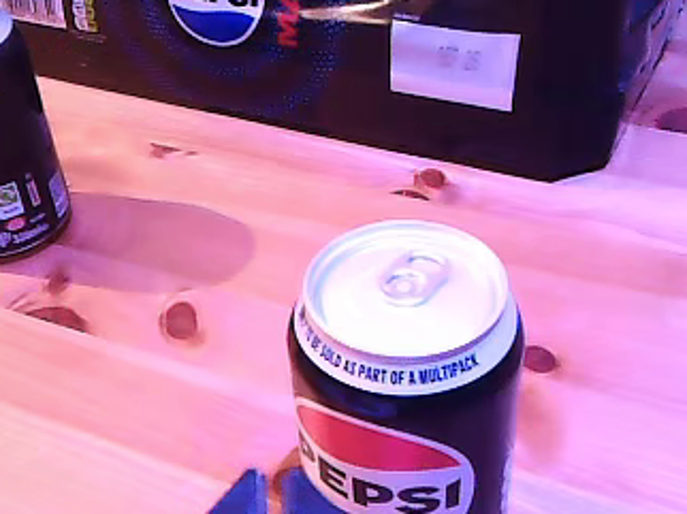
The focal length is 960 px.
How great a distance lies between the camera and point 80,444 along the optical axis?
0.37 metres

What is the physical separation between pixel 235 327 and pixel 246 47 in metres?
0.17

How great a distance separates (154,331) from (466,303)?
0.20 metres

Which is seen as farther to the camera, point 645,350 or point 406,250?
point 645,350

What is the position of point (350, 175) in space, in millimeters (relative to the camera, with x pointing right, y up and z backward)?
(4, 41, -495)

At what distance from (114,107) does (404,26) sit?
0.619 feet

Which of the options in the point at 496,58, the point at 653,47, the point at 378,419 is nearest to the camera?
the point at 378,419

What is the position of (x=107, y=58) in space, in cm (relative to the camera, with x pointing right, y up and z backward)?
(-13.7, 11.5, -55.7)

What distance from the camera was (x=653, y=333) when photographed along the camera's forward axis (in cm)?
40.1

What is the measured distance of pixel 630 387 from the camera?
0.38 m

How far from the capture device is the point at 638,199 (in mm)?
467

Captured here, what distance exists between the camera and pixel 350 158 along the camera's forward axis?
0.51m

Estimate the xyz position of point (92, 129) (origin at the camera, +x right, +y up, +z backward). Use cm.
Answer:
(-14.3, 7.3, -54.3)

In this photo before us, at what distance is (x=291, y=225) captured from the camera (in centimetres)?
46.7

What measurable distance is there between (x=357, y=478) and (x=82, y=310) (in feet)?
0.67

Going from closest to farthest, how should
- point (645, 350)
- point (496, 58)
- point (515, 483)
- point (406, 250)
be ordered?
point (406, 250) → point (515, 483) → point (645, 350) → point (496, 58)

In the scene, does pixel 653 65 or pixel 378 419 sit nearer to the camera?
pixel 378 419

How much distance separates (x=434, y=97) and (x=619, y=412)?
0.18m

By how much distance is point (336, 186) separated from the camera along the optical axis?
488 millimetres

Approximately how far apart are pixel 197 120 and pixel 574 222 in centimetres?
21.6

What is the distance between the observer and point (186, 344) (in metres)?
0.41

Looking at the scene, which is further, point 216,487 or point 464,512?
point 216,487

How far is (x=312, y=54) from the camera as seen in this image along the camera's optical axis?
19.44 inches
